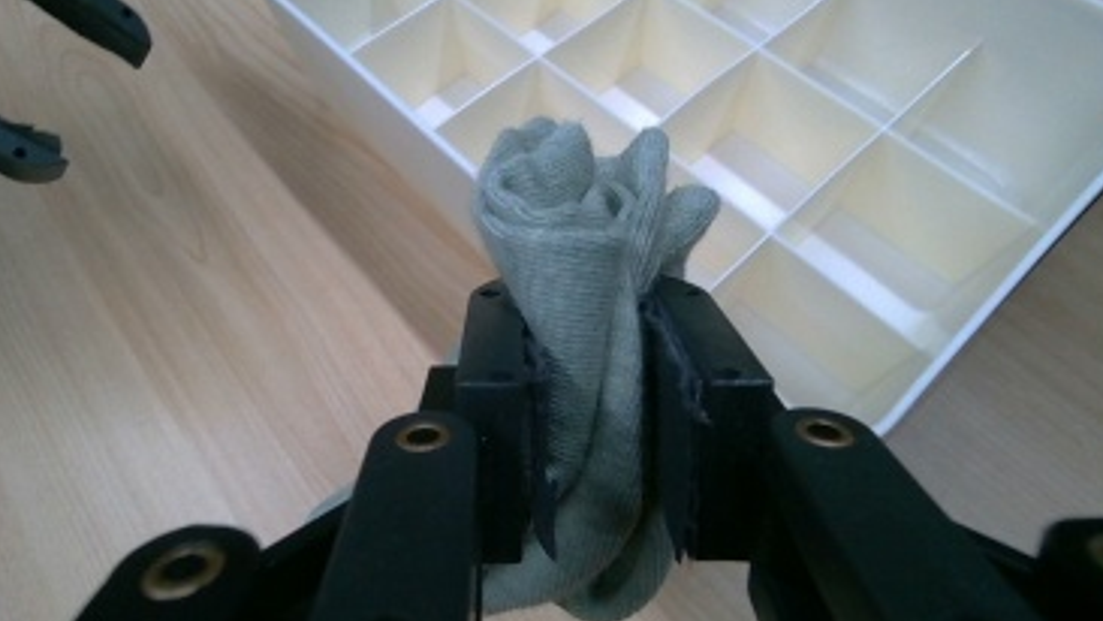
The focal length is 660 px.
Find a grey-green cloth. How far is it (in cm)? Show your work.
Position in the image: (586, 230)
Edge pixels: (554, 601), (600, 158)
Apparent size = √((600 − 554)² + (601 − 158)²) = 445 px
True size ≈ 6.4 cm
Depth = focal length × true size ÷ apparent size = 660 × 6.4 ÷ 445 = 9.5 cm
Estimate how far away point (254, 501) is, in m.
0.23
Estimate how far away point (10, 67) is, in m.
0.35
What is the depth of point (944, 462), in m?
0.23
